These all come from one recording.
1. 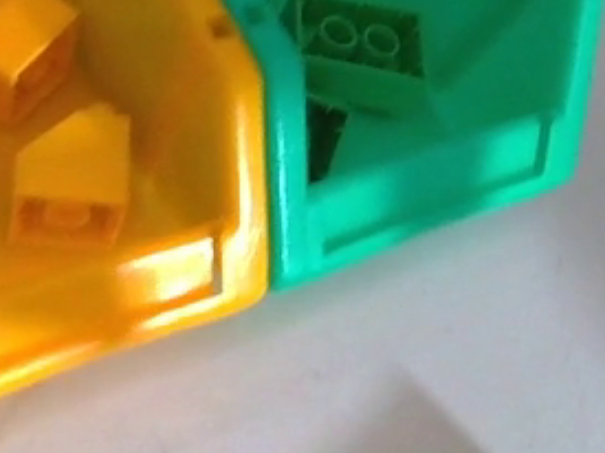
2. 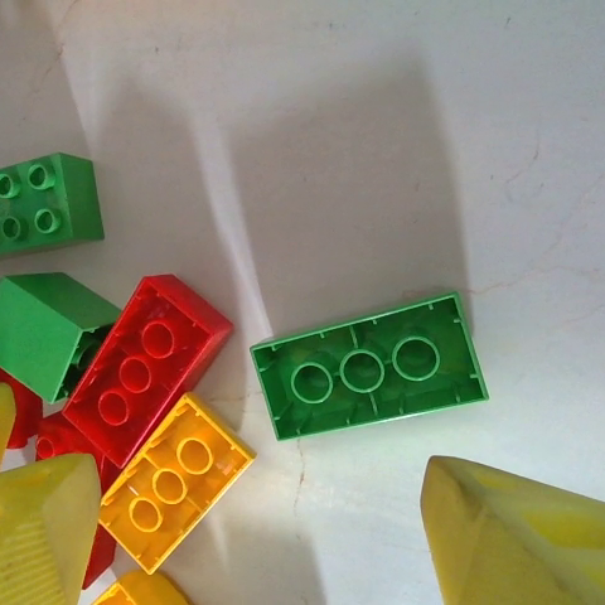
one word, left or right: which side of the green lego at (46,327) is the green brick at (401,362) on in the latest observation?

right

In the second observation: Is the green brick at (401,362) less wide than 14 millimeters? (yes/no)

no

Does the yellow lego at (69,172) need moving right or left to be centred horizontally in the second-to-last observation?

right

